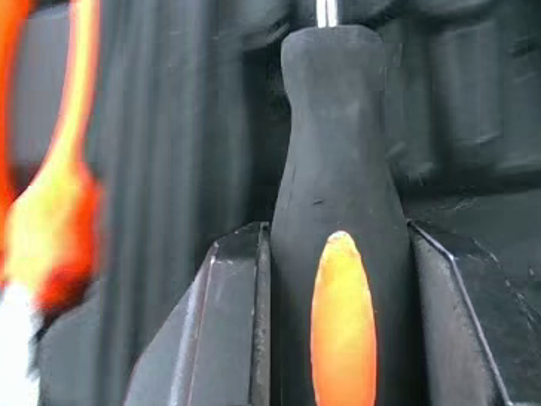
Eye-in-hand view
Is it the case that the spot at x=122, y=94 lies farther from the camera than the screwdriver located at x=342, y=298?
yes

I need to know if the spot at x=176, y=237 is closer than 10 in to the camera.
yes

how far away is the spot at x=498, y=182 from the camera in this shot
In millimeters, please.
102 mm

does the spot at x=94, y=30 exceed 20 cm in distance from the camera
no

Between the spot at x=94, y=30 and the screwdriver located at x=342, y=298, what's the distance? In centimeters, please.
8.8 cm

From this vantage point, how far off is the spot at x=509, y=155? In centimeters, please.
10.0 cm

